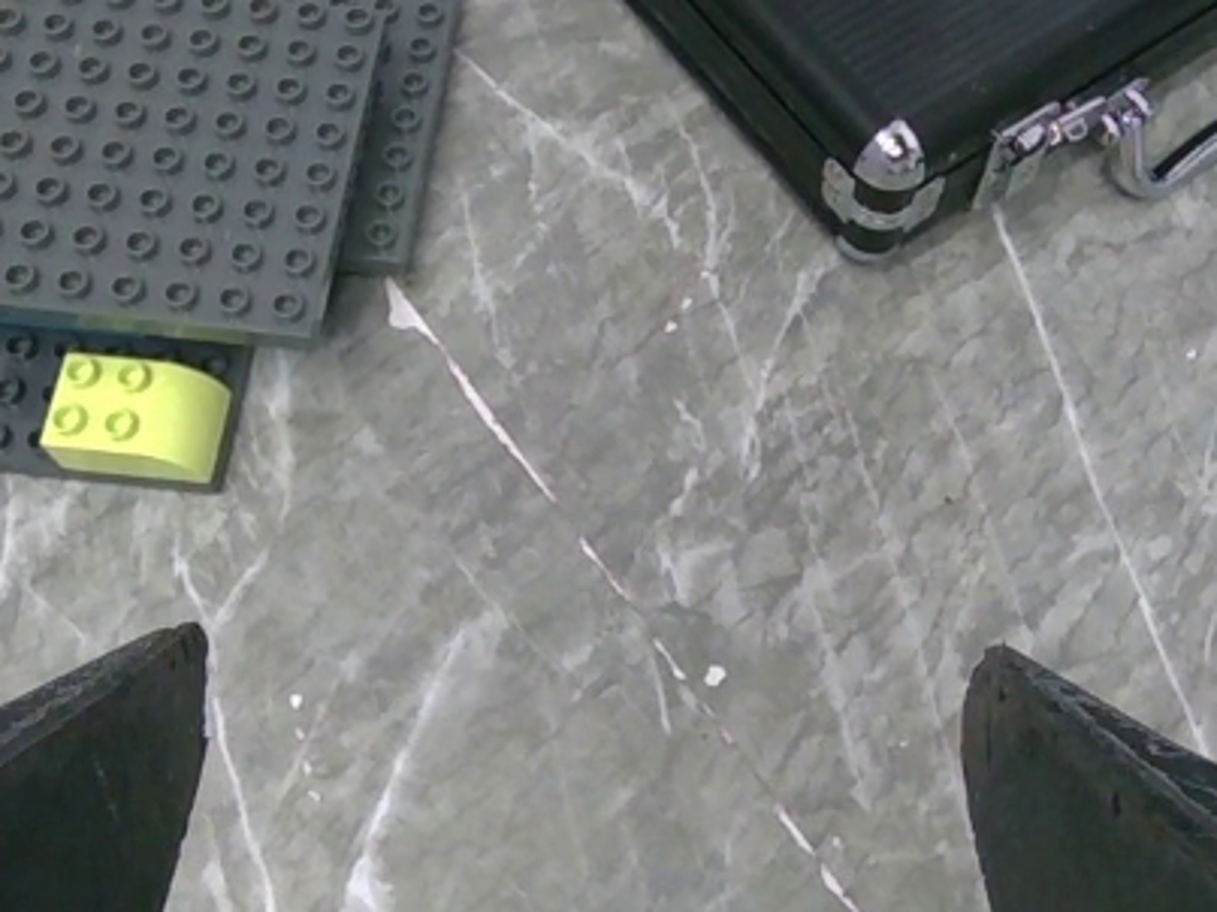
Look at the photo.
Of the yellow-green brick near (134, 427) and the chrome handle near (1149, 179), which lies nearer to the camera? Reply in plain English. It looks like the yellow-green brick is nearer.
To grasp the yellow-green brick near (134, 427), what opening width is needed? Reply in plain English. I'd estimate 5.0 cm.
What's the as-the-crow-flies distance from the yellow-green brick near (134, 427) to the chrome handle near (1149, 179)? Reply in plain English. ~35.4 cm
